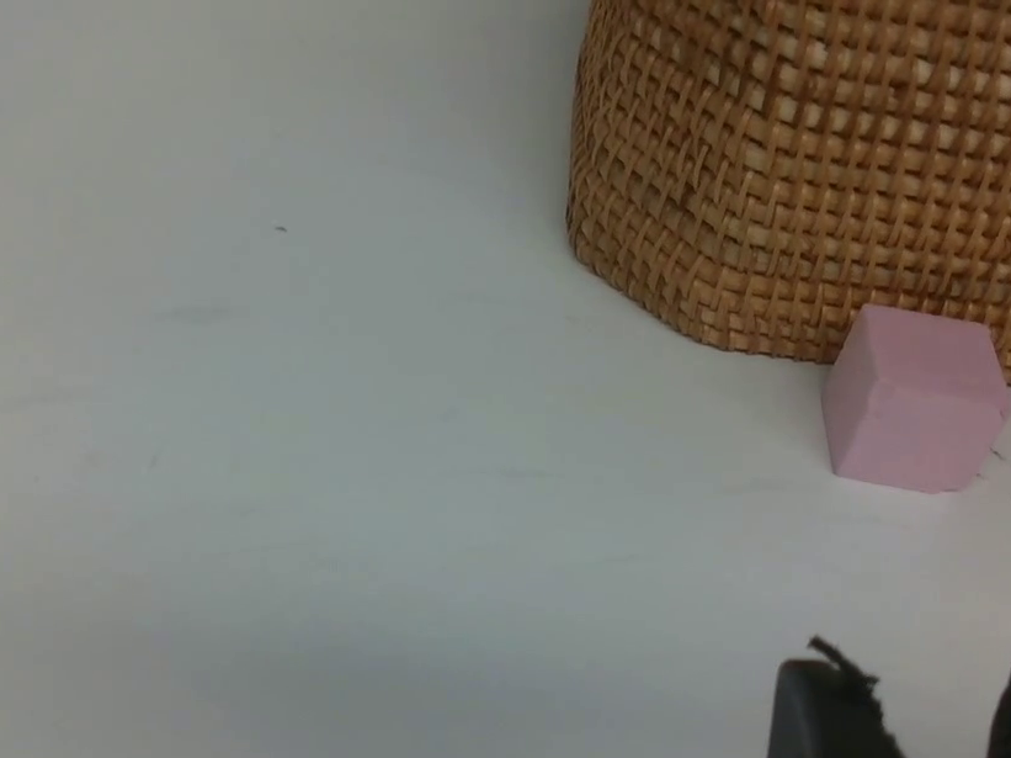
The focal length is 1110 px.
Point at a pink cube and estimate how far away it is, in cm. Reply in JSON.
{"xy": [915, 398], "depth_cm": 28.5}
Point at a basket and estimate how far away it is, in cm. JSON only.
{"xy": [986, 162], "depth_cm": 29.0}
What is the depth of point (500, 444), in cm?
29.6
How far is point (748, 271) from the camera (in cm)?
31.7
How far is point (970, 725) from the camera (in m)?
0.248
